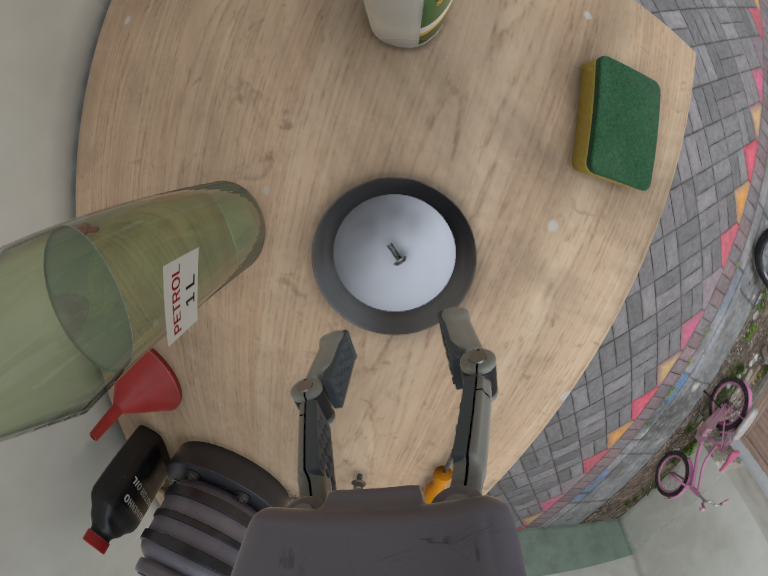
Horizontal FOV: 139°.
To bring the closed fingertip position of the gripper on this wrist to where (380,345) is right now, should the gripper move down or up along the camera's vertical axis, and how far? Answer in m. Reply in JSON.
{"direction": "down", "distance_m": 0.025}

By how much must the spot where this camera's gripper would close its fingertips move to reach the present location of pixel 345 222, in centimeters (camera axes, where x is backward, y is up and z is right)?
(-11.2, 7.7, -3.4)

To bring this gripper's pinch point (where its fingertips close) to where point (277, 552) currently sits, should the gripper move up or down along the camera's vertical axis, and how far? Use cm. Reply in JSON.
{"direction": "down", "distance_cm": 2.2}

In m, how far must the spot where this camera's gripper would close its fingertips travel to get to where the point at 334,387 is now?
0.029

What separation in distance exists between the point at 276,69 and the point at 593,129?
0.239m

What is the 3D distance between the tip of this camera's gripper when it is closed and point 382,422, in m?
0.228

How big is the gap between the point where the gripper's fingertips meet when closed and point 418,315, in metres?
0.134

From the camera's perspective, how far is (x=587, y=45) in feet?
0.544

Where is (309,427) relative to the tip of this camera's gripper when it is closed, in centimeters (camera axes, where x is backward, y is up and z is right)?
(4.0, -1.5, -2.7)

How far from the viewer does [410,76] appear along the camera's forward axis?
19.4cm

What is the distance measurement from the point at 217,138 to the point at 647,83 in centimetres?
34.9

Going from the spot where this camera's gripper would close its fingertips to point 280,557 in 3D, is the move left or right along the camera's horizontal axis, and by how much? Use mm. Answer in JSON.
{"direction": "left", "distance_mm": 23}

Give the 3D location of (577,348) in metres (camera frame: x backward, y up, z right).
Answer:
(-0.273, -0.061, 0.194)

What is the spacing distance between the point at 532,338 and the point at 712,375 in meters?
2.520

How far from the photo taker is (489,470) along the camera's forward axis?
35.1 cm

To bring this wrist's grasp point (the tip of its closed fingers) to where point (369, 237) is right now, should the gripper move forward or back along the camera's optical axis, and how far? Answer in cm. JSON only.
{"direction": "forward", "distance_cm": 11.5}

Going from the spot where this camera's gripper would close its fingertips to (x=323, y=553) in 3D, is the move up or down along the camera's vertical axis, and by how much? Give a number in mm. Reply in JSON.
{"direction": "down", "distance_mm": 20}

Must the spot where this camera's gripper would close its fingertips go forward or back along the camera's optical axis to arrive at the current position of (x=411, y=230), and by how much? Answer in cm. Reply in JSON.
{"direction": "forward", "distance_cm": 11.1}

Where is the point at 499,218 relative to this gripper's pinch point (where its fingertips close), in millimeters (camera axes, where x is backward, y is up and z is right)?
(-105, 81, 85)

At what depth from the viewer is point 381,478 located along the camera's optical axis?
366mm
